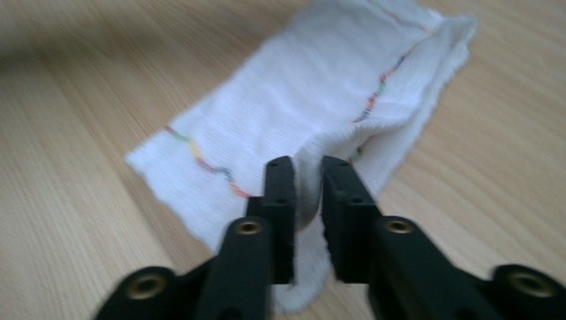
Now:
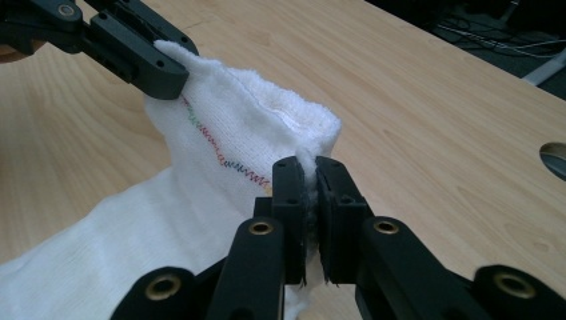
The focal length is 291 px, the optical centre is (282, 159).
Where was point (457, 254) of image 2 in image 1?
[510, 82]
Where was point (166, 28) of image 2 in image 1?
moved
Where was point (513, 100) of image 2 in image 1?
out of view
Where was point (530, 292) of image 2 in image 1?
on the gripper
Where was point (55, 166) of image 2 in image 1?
[157, 20]
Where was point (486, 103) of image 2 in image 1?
out of view
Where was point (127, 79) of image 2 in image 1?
moved
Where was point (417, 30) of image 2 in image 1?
out of view
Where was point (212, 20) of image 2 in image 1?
out of view
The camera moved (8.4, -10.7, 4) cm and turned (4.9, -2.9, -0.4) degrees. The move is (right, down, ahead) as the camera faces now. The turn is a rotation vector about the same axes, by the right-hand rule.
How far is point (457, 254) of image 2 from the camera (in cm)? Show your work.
Same point in image 1: (510, 82)
Lens distortion: small
Without the rotation = (510, 82) rotated by (-4.9, 2.9, 0.4) degrees = (531, 107)
Parallax in y = 107 − 254 = -147 px
Pixels from centre = 107 − 159 = -52 px
Depth = (focal length × move down − pixels from centre × move ahead) / parallax = (291 × (-10.7) − (-52) × 4) / (-147) = (-3113.7 − (-208)) / (-147) = -2905.7 / (-147) = 19.8 cm
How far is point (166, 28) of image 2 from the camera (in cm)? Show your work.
Same point in image 1: it moved, so can't triangulate
Depth by eye ≈ 13.4 cm
